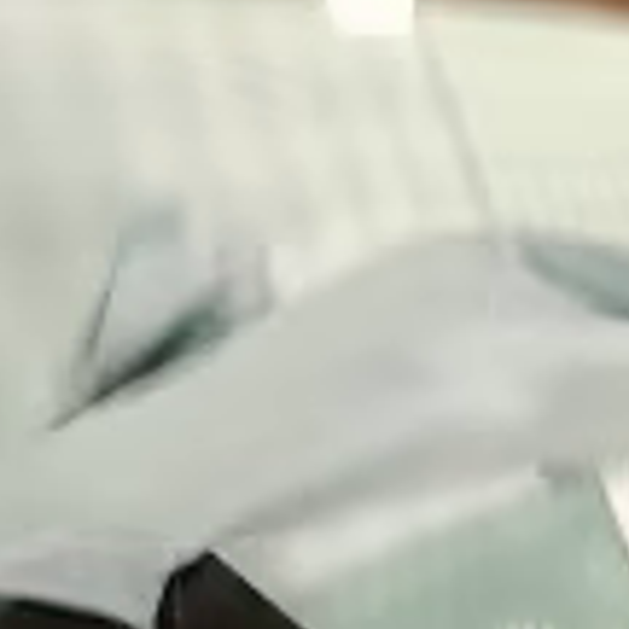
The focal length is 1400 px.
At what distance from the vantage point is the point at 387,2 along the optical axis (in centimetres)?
106.5

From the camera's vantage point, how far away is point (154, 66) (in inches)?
32.42

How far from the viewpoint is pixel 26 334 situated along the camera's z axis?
27.15 inches

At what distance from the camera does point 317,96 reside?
94.9cm

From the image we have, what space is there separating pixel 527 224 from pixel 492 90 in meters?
0.117

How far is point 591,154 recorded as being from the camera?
4.056 feet

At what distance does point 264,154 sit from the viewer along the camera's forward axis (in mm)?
884

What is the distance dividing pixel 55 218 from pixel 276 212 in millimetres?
184

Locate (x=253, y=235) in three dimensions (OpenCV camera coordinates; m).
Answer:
(-0.037, -0.048, 0.848)

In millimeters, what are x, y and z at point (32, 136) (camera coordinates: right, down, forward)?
(-149, -94, 732)

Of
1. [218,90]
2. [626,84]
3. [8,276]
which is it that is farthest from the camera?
[626,84]

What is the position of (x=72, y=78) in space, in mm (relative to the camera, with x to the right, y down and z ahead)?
(-133, -130, 766)

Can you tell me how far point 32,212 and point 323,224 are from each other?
0.797ft

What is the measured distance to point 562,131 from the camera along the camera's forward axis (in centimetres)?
120.9

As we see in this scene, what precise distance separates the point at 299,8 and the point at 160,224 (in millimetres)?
255

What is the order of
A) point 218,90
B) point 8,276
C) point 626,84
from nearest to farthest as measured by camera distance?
1. point 8,276
2. point 218,90
3. point 626,84

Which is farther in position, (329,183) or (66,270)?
(329,183)

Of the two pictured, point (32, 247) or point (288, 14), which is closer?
point (32, 247)

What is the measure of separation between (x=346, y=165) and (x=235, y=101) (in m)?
0.105

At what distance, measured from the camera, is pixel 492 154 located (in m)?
1.104

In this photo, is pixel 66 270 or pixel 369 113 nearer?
pixel 66 270

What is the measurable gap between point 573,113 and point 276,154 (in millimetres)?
430

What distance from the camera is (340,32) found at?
3.284 feet
